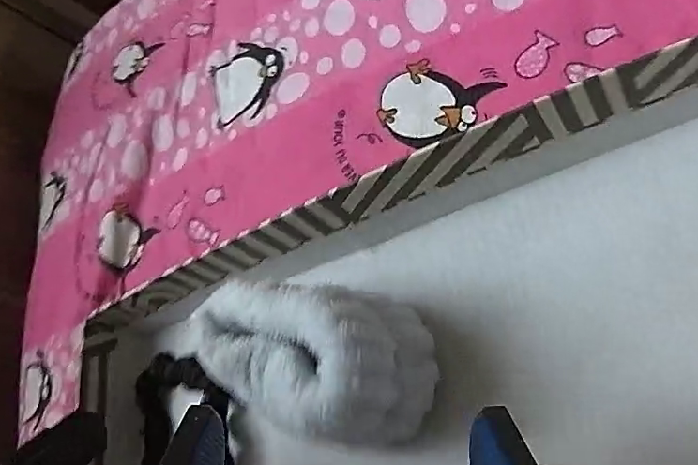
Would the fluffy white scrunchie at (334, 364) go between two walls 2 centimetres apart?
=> No.
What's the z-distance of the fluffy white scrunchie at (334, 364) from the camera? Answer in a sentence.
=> The distance between the lens and the fluffy white scrunchie at (334, 364) is 0.150 metres.
